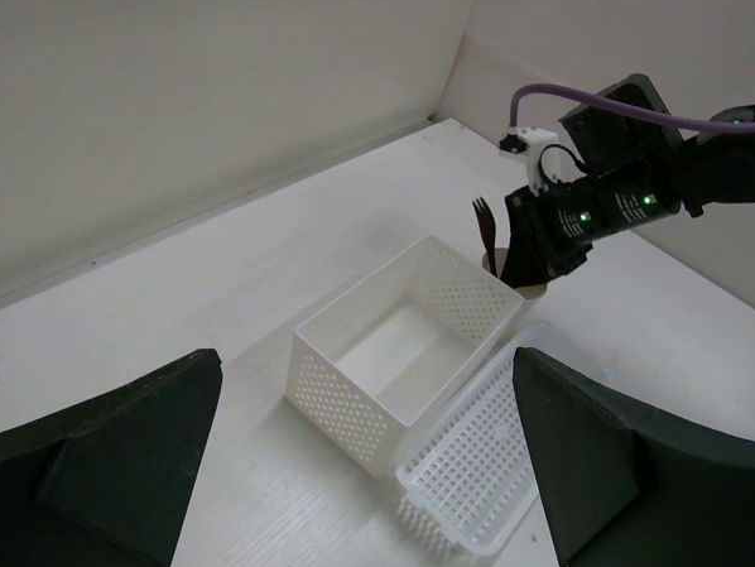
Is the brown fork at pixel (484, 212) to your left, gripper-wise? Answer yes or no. no
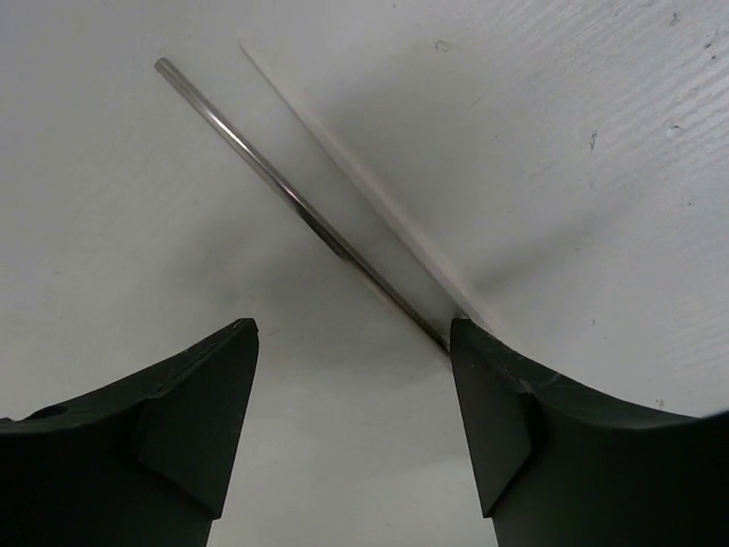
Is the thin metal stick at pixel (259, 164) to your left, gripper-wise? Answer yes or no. yes
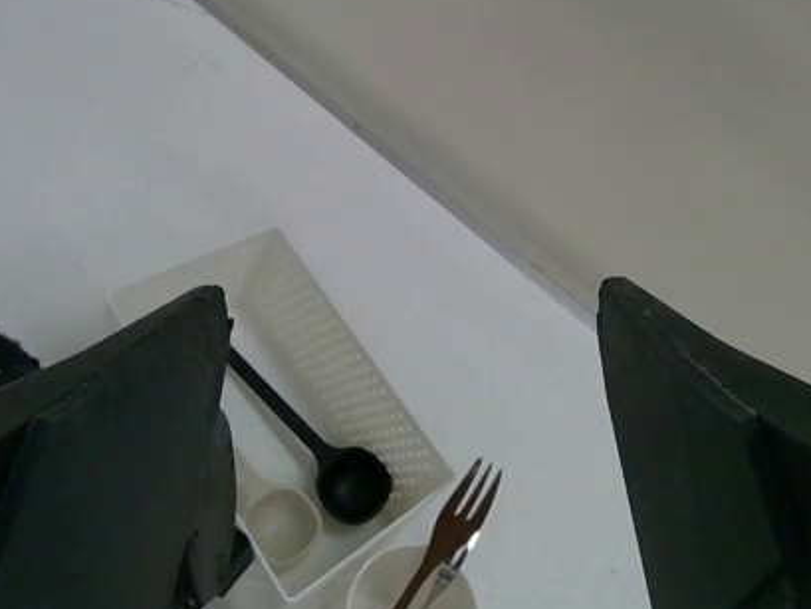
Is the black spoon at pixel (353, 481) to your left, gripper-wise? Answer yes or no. yes
